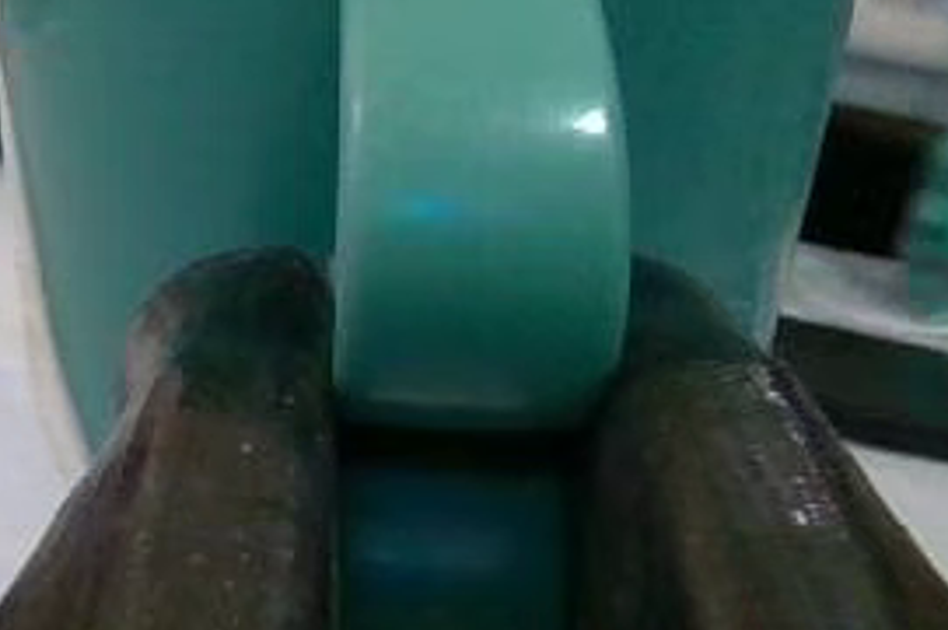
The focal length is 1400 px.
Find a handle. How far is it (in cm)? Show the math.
Location: (477, 204)
Endpoints: (341, 168), (624, 168)
Size in the image = 624 − 341 = 283 px
Real size ≈ 1.5 cm
Depth = focal length × real size / size in the image = 1400 × 1.5 / 283 = 7.4 cm
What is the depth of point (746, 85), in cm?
11.1
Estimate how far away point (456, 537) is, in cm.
8.0
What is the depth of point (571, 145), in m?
0.076
